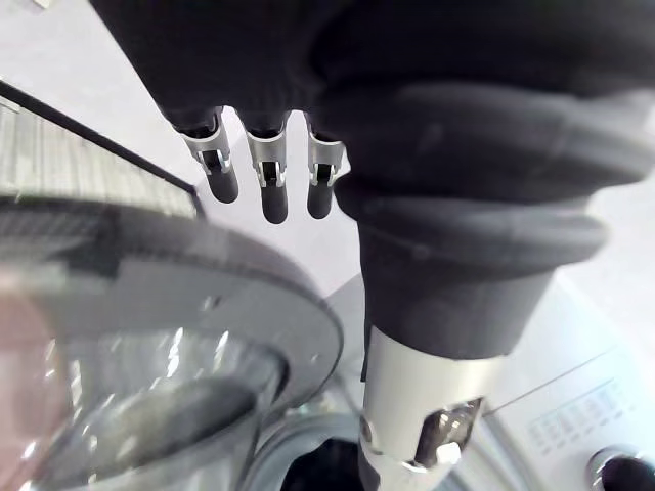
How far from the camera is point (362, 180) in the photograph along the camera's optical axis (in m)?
0.061

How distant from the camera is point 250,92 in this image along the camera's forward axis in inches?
2.90

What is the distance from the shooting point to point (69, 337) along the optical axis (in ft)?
0.627

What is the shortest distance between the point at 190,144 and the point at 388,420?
0.131m

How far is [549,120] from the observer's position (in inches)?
1.64

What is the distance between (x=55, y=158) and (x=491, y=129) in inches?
53.44

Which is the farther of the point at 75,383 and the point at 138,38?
the point at 75,383

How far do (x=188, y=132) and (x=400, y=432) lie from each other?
0.414 feet

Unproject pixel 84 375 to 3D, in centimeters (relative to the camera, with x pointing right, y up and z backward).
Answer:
(-18.2, -8.7, -22.3)

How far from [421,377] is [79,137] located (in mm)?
1500

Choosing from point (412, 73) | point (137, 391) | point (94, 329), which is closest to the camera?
point (412, 73)

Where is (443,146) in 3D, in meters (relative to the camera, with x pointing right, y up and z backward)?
(0.017, 0.017, -0.048)

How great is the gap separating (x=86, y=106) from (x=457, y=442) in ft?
4.799

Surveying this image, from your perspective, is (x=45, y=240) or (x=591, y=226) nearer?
(x=591, y=226)

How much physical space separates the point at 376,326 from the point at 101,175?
4.553ft

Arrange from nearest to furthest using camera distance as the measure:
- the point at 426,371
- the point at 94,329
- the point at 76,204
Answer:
the point at 426,371, the point at 76,204, the point at 94,329

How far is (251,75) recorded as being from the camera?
67mm

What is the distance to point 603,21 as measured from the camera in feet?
0.124

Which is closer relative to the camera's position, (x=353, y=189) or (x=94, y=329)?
(x=353, y=189)

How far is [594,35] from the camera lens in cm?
3.6

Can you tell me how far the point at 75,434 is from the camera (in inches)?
9.53

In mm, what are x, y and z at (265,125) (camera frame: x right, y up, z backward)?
(-26, 49, -115)

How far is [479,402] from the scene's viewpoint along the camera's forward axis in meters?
0.073
